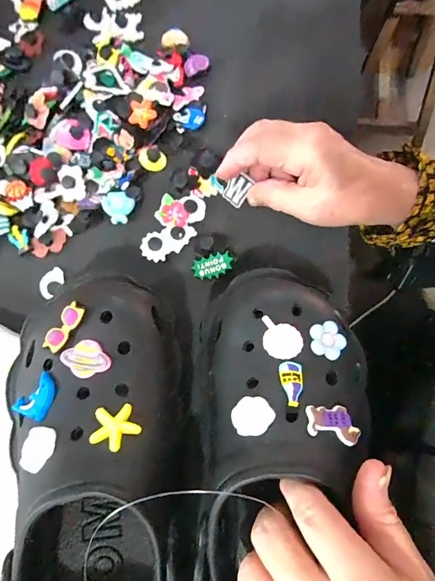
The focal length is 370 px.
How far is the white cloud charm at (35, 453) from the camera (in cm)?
19.7
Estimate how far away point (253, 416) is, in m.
0.197
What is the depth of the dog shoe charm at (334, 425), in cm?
20.1
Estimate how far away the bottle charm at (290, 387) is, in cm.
20.8
